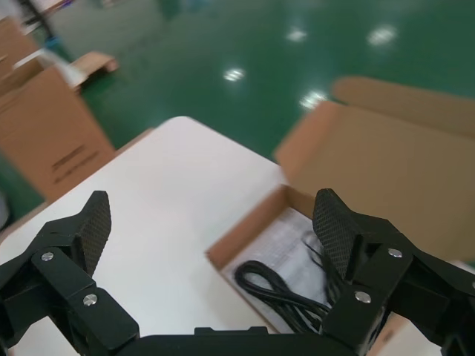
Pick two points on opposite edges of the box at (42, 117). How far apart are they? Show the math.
True size ≈ 39.3 cm
Edges: (0, 152), (74, 92)
Size in pixels = √((74 − 0)² + (152 − 92)²) = 95 px
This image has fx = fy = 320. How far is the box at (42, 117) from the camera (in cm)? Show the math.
Depth = focal length × true size / size in pixels = 320 × 39.3 / 95 = 132.4 cm
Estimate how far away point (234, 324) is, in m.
0.47
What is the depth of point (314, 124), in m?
0.54
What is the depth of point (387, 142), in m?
0.48
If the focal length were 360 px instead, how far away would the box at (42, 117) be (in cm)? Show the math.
Depth = focal length × true size / size in pixels = 360 × 39.3 / 95 = 148.9 cm
